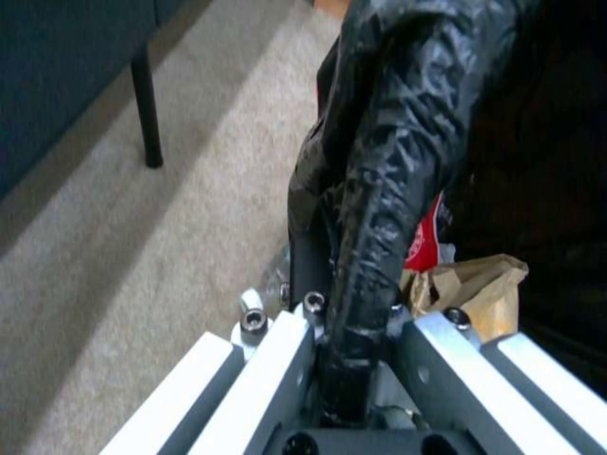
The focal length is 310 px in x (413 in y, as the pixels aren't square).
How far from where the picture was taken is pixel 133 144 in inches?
20.58

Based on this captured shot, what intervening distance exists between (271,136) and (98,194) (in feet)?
1.001

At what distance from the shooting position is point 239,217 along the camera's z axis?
1.682 ft

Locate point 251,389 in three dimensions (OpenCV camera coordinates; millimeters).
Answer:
(-12, 28, 70)

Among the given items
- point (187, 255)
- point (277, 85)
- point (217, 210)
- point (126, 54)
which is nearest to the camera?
point (126, 54)

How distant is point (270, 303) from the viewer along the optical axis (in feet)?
1.447

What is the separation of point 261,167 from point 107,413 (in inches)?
14.23

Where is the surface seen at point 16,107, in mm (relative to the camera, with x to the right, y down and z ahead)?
(-214, -66, 228)

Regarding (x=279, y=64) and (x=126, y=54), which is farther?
(x=279, y=64)

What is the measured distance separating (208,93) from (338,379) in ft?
2.028

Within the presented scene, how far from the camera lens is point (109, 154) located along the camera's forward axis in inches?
19.77

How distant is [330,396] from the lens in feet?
0.292

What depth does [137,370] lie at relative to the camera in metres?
0.379

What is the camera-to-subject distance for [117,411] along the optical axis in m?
0.355

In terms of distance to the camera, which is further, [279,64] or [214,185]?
[279,64]

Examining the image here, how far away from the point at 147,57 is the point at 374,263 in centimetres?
43.7

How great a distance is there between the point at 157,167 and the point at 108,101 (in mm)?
145

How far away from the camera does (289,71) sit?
2.361ft

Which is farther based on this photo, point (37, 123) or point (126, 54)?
point (126, 54)

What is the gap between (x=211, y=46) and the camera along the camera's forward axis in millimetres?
686

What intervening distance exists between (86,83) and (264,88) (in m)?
0.422

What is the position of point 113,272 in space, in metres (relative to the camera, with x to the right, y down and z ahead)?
(-0.262, 0.048, 0.423)

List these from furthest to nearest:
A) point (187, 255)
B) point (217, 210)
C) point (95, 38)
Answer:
point (217, 210) → point (187, 255) → point (95, 38)
